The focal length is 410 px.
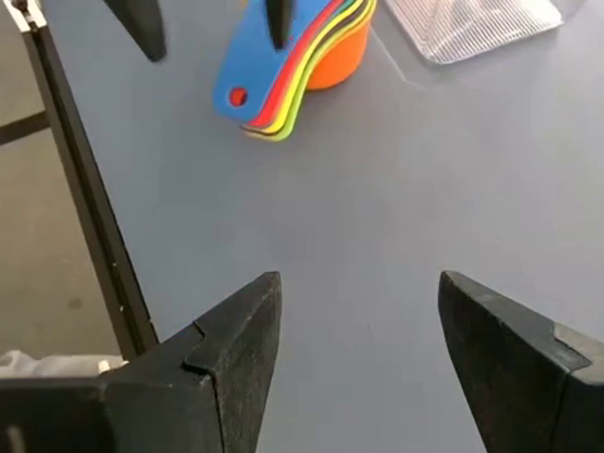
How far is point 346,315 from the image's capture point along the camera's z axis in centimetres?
23.1

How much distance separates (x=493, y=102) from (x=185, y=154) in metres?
0.216

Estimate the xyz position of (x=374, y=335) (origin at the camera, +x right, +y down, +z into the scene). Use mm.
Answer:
(41, 61, 226)

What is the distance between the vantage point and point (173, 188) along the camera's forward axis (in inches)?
10.54

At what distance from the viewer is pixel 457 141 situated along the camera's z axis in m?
0.269

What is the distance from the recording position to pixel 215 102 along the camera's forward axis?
218 millimetres

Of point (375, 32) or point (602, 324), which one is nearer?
point (602, 324)

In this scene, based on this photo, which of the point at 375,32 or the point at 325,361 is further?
the point at 375,32

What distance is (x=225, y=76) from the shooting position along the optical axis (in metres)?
0.219

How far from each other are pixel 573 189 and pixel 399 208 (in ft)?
0.378

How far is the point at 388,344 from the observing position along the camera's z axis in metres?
0.224

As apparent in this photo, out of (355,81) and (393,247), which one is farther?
(355,81)

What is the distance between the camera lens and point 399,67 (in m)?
0.295

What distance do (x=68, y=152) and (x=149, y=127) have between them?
0.055 m

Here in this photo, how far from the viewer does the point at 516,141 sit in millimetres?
267

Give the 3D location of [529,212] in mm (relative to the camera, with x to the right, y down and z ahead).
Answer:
(144, -9, 248)

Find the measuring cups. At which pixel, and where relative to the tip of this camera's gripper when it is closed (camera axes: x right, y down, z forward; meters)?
(297, 57), offset (-0.021, -0.108, 0.108)

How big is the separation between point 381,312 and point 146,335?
0.132m
